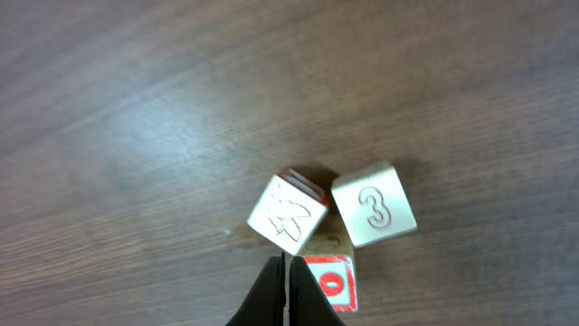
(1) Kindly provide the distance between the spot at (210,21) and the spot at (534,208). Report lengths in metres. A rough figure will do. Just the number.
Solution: 0.20
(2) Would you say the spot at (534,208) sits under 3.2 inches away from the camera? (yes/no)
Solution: no
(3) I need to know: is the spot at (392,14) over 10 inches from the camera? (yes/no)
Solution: no
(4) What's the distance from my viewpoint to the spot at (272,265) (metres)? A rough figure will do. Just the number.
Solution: 0.08
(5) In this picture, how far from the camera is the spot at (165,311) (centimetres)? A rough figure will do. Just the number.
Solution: 20
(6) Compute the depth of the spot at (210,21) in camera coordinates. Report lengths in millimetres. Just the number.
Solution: 167
